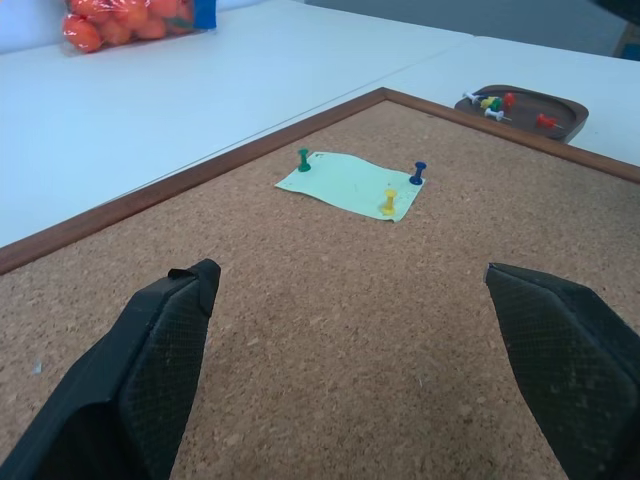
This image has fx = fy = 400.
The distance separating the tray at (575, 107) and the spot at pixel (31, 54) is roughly 593 millimetres.
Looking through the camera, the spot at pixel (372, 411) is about 131 millimetres away.
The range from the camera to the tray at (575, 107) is 313 millimetres.
